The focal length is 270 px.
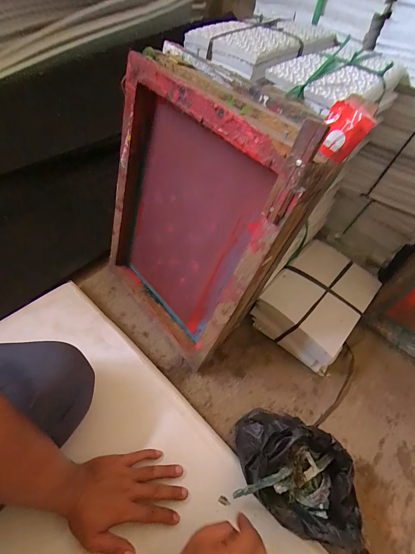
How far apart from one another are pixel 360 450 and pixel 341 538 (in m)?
0.201

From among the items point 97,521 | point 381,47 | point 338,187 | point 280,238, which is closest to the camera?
point 280,238

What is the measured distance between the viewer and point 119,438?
464mm

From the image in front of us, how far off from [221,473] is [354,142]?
1.719ft

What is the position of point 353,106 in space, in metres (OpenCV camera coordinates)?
(0.149, -0.175, 0.273)

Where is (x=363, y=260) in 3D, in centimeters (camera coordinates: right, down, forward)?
(41.6, -4.5, 71.3)

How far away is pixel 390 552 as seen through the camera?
0.445 meters

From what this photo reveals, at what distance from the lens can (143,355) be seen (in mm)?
573

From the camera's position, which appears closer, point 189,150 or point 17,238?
point 189,150

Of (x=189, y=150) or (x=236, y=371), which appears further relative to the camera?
(x=236, y=371)

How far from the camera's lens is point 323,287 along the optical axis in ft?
2.029

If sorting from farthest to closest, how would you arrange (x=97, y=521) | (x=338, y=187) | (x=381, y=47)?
1. (x=338, y=187)
2. (x=381, y=47)
3. (x=97, y=521)

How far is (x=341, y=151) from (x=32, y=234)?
726 millimetres

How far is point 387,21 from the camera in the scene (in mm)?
462

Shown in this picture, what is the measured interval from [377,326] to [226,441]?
0.452 m

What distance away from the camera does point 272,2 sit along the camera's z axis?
47.8 centimetres

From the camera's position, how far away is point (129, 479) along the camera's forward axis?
42.6cm

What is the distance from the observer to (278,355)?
622 mm

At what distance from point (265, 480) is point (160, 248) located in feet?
1.524

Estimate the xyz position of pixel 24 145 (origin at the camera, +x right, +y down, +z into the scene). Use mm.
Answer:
(-483, -346, 703)

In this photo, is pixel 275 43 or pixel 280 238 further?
pixel 275 43

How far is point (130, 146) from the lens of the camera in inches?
19.59

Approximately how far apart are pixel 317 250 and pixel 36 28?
723 mm
